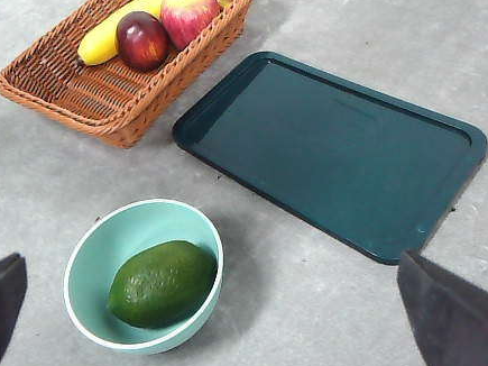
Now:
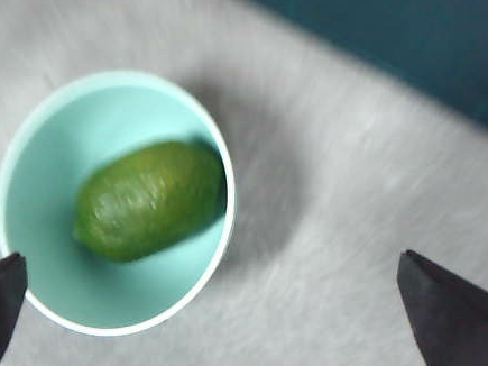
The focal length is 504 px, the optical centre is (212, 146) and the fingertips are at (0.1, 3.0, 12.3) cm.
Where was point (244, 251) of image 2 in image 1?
[220, 331]
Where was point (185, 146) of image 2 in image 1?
[193, 244]
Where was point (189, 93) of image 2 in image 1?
[199, 210]
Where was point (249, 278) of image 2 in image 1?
[223, 350]
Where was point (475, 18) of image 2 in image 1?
[368, 196]
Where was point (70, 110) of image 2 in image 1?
[120, 218]
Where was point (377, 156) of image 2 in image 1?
[311, 272]
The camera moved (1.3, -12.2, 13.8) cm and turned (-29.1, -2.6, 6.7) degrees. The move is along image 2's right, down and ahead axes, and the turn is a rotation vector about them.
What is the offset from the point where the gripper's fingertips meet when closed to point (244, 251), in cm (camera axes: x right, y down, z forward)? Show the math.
Same point in image 1: (220, 331)
Lens distortion: small
Corrected for the turn = (220, 331) rotated by (29.1, 2.6, -6.7) degrees = (248, 64)
Parallax in y = 64 - 251 = -187 px
Pixels from centre = 64 - 146 = -82 px
Depth = (focal length × move down - pixels from centre × move ahead) / parallax = (504 × (-12.2) - (-82) × 13.8) / (-187) = (-6148.8 - (-1131.6)) / (-187) = -5017.2 / (-187) = 26.8 cm
Right of the camera = (x - centre x) × depth / focal length = (244 - 212) × 26.8 / 504 = 1.7 cm
Down from the camera = (y - centre y) × depth / focal length = (251 - 146) × 26.8 / 504 = 5.6 cm
Offset = (right, down, depth) - fingertips = (1.7, 5.6, 26.8) - (0.1, 3.0, 12.3) = (1.6, 2.6, 14.5) cm
Would the fingertips close on that exact spot? no
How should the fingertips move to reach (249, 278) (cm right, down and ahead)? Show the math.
Same point in image 1: (223, 350)
Lens distortion: small
Corrected for the turn = (223, 350) rotated by (29.1, 2.6, -6.7) degrees = (253, 80)
Parallax in y = 80 - 278 = -198 px
Pixels from centre = 80 - 146 = -66 px
Depth = (focal length × move down - pixels from centre × move ahead) / parallax = (504 × (-12.2) - (-66) × 13.8) / (-198) = (-6148.8 - (-910.8)) / (-198) = -5238 / (-198) = 26.5 cm
Right of the camera = (x - centre x) × depth / focal length = (249 - 212) × 26.5 / 504 = 1.9 cm
Down from the camera = (y - centre y) × depth / focal length = (278 - 146) × 26.5 / 504 = 6.9 cm
Offset = (right, down, depth) - fingertips = (1.9, 6.9, 26.5) - (0.1, 3.0, 12.3) = (1.8, 3.9, 14.2) cm
Would the fingertips close on that exact spot? no
